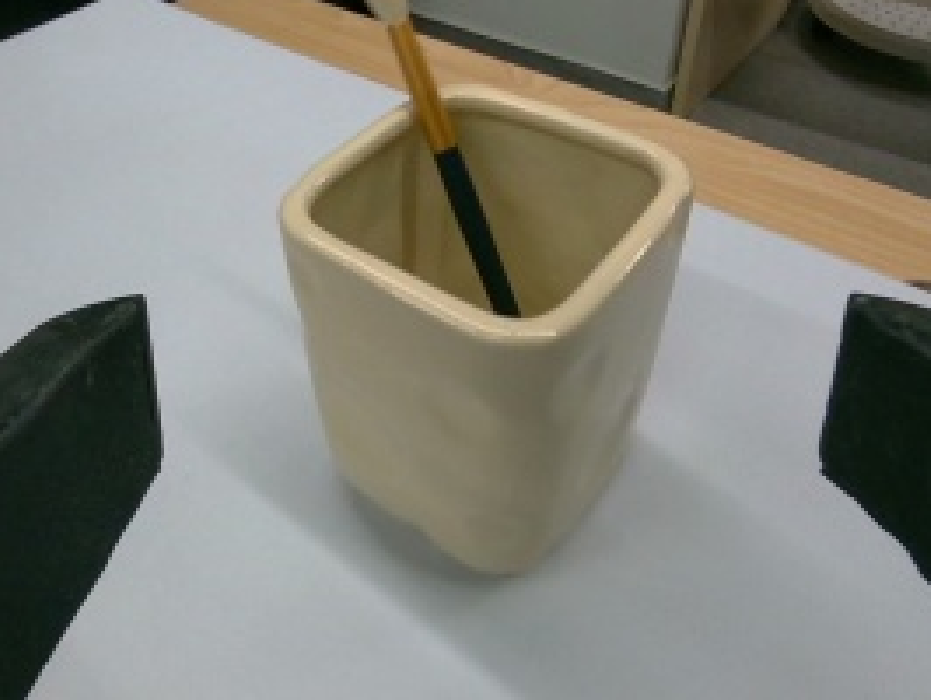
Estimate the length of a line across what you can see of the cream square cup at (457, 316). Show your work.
Actual size ≈ 12.2 cm
Edge pixels: (396, 515), (524, 100)
Size in pixels = √((524 - 396)² + (515 - 100)²) = 434 px
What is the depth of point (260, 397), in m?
0.273
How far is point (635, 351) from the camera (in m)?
0.187
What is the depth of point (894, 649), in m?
0.201
